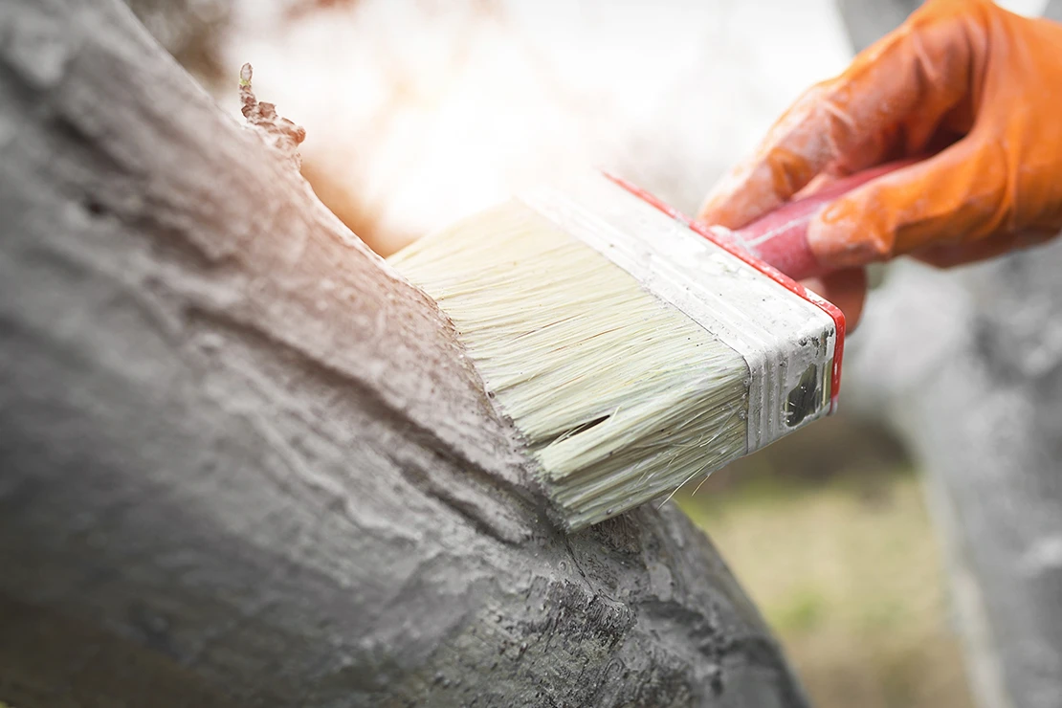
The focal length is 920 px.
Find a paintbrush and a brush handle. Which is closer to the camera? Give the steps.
Paintbrush: at (635, 333), depth ≈ 24.3 cm
Brush handle: at (793, 223), depth ≈ 31.0 cm
Depths: 24.3 < 31.0
Closer to the camera: paintbrush
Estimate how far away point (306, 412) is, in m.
0.19
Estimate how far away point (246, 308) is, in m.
0.18
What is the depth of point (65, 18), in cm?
17.0
